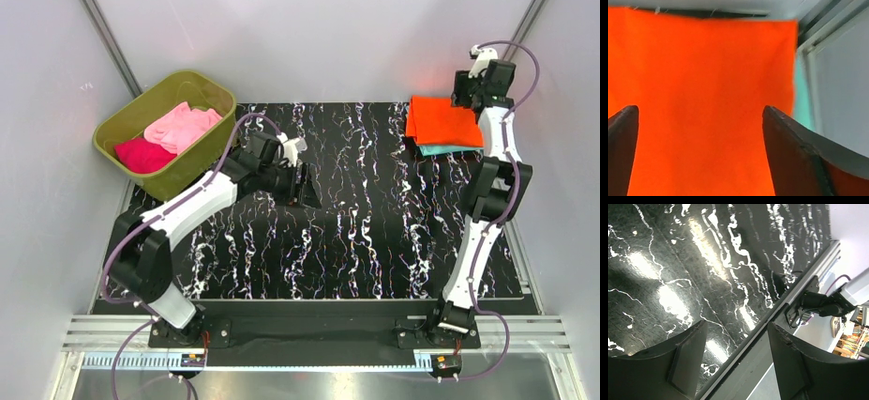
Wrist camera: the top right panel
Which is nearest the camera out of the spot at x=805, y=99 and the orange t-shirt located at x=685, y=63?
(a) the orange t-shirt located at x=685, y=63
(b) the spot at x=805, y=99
a
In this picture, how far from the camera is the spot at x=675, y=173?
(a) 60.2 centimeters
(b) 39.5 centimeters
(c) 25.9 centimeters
c
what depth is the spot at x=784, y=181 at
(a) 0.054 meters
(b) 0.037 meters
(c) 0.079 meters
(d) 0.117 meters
d
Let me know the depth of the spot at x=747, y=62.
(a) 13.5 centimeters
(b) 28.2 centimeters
b
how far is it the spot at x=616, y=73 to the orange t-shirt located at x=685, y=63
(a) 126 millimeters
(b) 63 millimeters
b
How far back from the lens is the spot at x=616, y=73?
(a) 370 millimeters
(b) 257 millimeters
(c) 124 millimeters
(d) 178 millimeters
b
